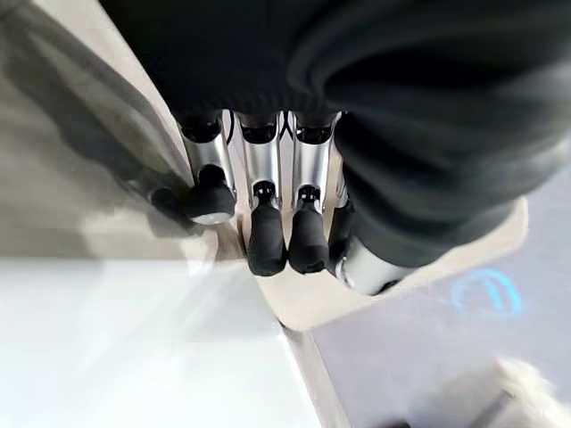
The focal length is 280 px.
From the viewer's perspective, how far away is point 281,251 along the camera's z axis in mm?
115

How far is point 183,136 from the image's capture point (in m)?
0.101

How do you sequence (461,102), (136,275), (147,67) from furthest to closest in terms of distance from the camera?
(136,275) → (147,67) → (461,102)

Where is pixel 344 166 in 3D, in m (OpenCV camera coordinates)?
(0.014, -0.018, 0.075)

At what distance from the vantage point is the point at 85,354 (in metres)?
0.070

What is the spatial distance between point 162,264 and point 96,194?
0.102 ft

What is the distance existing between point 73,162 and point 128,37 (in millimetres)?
37

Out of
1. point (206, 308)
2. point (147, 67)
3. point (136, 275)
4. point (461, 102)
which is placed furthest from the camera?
point (206, 308)

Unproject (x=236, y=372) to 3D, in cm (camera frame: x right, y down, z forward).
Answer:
(-2.6, 6.5, 13.0)

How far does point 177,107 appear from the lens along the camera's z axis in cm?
7.6

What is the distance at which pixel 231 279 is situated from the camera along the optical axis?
5.56 inches

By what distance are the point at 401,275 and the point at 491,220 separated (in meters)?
0.035

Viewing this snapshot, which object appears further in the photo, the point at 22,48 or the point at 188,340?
the point at 188,340

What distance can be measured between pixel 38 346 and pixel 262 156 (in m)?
0.091

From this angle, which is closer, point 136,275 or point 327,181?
point 136,275

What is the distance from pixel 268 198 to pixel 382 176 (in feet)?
0.241

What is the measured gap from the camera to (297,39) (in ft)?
0.167

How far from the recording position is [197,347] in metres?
0.110

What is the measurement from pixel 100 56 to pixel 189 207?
0.061 metres

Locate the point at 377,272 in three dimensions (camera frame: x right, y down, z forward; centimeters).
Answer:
(2.8, 1.4, 9.3)

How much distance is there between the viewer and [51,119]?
72 mm

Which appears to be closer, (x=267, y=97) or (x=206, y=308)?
(x=267, y=97)

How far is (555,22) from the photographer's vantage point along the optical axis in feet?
0.123
